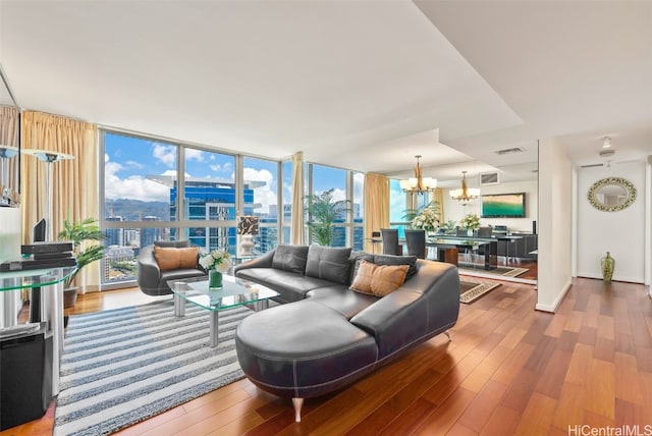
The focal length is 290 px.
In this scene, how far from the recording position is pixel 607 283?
5.08 m

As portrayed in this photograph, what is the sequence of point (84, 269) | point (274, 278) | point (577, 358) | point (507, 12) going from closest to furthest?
point (507, 12) < point (577, 358) < point (274, 278) < point (84, 269)

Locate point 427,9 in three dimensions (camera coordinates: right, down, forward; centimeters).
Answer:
(51, -106, 145)

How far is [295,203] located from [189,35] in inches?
162

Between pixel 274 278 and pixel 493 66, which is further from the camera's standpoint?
pixel 274 278

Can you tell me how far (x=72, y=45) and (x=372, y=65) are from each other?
7.97ft

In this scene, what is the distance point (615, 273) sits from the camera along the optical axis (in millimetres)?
5363

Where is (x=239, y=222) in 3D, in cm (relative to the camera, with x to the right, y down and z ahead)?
(-166, 9, 551)

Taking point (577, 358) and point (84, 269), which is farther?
point (84, 269)

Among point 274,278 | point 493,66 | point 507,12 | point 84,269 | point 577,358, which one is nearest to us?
point 507,12

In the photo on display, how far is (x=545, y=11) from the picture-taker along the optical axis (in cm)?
146

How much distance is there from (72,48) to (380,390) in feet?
11.5

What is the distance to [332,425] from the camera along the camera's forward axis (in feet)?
5.18

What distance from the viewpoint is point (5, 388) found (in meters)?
1.58

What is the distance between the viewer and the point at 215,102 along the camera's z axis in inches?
132

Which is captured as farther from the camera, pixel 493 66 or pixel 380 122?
pixel 380 122

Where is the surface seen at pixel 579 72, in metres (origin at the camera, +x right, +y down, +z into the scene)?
(1.83, -1.05, 2.07)

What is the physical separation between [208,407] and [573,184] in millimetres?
6893

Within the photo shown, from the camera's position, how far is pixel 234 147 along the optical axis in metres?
5.43

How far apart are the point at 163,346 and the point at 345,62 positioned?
9.50 feet

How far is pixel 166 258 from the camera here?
3.80 m

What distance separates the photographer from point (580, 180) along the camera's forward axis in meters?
5.76

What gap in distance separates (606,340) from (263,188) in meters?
5.75
